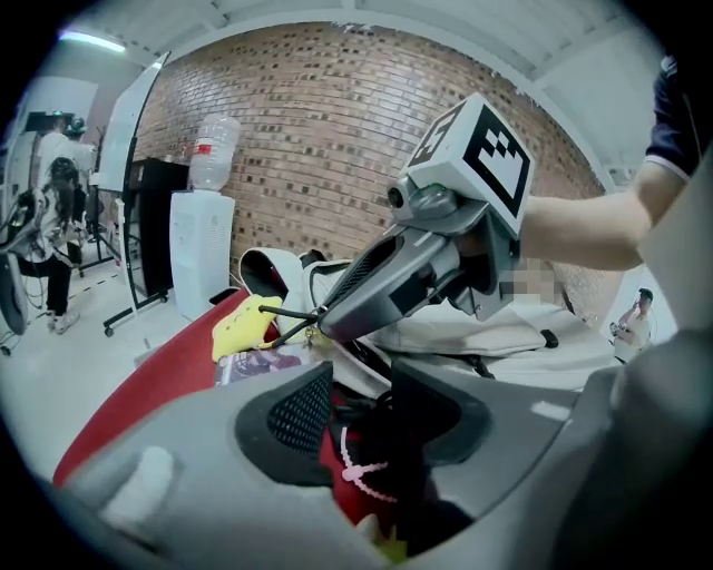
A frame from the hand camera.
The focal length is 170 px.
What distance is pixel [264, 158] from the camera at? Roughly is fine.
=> 34 inches from the camera.
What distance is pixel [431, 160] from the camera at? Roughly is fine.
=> 4 inches from the camera.
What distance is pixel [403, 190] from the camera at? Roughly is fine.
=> 5 inches from the camera.
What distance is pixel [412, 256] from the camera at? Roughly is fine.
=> 4 inches from the camera.
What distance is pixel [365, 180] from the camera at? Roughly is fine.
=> 36 inches from the camera.
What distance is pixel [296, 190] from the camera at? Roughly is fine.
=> 37 inches from the camera.
